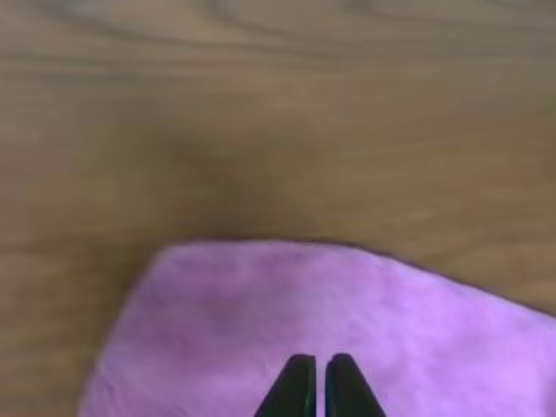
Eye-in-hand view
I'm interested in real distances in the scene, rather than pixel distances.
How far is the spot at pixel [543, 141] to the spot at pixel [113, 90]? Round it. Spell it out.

Twenty-nine centimetres.

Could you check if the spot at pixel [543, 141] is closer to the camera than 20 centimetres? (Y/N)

N.

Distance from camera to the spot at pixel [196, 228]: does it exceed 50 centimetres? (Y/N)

N.

